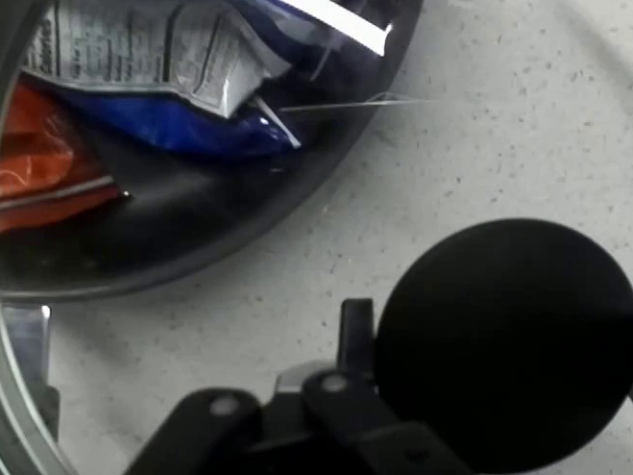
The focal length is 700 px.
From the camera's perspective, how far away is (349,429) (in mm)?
106

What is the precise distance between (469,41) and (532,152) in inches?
2.19

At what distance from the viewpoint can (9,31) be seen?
183 millimetres

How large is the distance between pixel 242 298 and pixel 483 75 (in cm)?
14.6

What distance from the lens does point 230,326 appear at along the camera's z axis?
0.325 m

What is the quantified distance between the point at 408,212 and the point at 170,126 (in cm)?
10.8

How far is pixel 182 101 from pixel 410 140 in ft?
0.321

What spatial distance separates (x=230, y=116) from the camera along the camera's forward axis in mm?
266

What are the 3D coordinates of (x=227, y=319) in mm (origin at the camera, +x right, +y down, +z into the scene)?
(-41, 38, 325)

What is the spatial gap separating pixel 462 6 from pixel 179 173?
13.8 centimetres

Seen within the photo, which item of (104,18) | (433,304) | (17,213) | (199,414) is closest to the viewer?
(199,414)

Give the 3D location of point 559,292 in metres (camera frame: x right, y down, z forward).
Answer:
(0.052, 0.012, 0.145)

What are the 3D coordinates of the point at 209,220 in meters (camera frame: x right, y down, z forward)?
(-0.041, -0.006, 0.280)

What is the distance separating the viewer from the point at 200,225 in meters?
0.280

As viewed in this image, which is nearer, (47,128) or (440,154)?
(47,128)

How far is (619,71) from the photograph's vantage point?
0.298 meters

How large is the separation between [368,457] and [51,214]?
0.224 meters

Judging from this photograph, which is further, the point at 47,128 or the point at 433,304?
the point at 47,128

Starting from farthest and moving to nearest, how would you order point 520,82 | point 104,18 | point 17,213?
point 520,82 → point 17,213 → point 104,18

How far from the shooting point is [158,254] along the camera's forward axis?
269mm

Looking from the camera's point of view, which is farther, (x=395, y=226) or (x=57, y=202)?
(x=395, y=226)

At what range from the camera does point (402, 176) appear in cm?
30.9

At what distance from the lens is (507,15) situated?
11.57 inches
